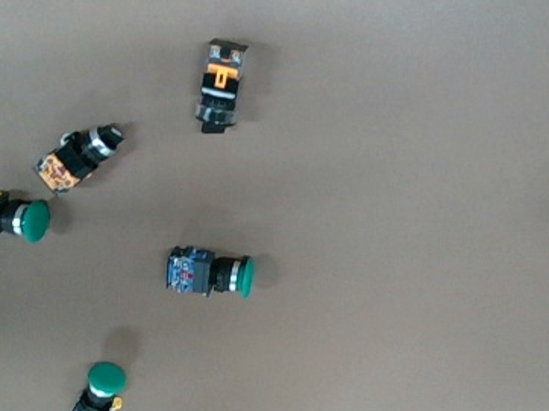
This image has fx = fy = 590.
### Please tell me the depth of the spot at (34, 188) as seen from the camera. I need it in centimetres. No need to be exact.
~56 centimetres

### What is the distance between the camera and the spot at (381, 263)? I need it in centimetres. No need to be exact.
~56 centimetres

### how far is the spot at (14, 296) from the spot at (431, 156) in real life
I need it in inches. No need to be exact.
~17 inches

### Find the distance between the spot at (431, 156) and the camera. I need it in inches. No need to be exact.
~21 inches

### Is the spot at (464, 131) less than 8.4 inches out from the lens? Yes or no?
no

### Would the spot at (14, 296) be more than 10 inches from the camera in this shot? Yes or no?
yes

